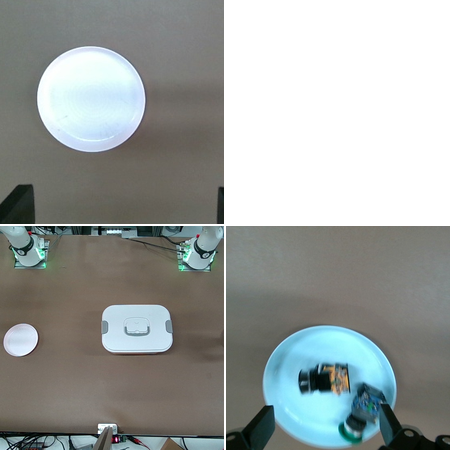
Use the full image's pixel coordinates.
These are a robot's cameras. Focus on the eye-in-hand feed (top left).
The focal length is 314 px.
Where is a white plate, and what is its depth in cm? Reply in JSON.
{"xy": [91, 99], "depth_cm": 55.1}
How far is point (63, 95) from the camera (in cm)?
54.8
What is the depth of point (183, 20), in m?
0.546
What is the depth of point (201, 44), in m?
0.552
